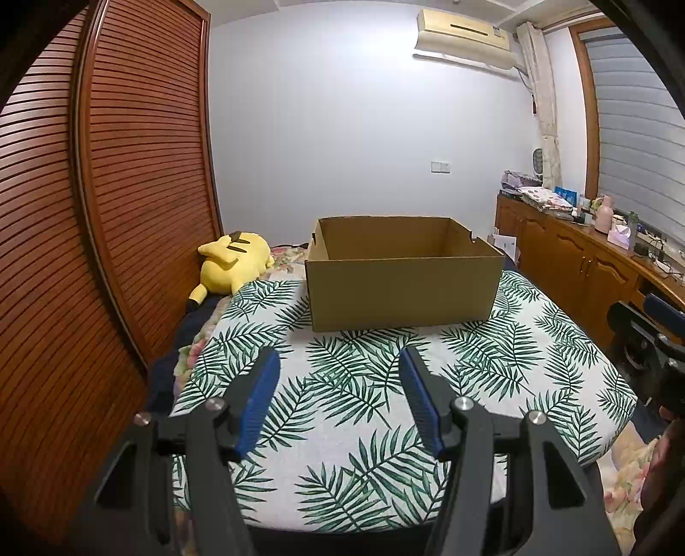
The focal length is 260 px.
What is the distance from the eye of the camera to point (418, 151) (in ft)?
6.217

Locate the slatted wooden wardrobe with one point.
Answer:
(107, 214)

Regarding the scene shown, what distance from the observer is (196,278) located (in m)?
0.981

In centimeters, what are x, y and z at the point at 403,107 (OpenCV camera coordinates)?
(50.2, -141.2, 172.0)

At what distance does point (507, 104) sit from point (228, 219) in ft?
9.127

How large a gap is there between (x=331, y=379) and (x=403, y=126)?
2088 mm

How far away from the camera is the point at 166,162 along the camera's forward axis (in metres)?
0.724

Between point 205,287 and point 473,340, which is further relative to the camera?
point 205,287

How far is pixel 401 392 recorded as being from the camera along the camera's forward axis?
0.299 meters

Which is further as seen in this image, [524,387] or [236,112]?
[236,112]

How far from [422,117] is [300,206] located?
127.5 cm

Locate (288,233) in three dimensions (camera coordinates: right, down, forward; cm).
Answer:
(-45.7, -43.5, 225.2)

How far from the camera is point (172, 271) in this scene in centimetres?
81.0

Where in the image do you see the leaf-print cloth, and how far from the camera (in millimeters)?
(355, 411), 280 millimeters

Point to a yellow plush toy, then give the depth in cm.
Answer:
(233,261), 98.0 cm

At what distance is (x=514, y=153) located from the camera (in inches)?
71.45

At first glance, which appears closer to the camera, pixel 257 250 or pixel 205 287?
pixel 205 287

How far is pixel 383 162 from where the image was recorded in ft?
6.413

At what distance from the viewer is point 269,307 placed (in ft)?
1.591

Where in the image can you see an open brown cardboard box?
(403, 291)

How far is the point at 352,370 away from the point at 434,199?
6.890 ft
